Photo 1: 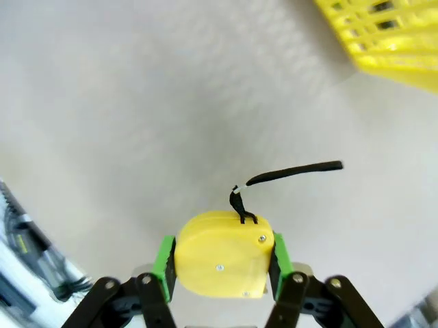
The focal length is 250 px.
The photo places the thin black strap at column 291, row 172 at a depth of 21.7 cm.
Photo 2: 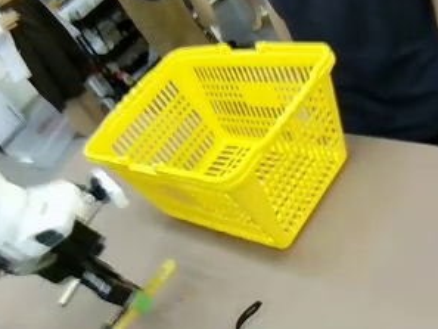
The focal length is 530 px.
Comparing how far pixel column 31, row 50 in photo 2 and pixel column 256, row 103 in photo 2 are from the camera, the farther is pixel column 31, row 50 in photo 2.
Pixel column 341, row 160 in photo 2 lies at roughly 77.2 cm from the camera.
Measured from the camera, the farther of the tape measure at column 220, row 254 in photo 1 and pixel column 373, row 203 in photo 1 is pixel column 373, row 203 in photo 1.
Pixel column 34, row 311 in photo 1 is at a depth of 45.6 cm.
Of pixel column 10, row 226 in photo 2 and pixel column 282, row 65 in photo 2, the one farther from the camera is pixel column 282, row 65 in photo 2.
